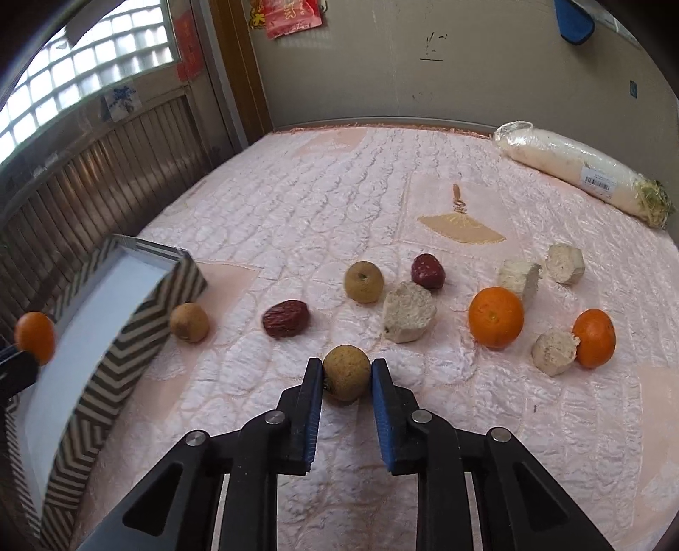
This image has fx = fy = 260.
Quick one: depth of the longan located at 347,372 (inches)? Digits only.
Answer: 4.4
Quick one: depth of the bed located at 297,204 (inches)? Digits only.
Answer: 9.9
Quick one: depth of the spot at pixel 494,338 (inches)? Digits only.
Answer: 4.5
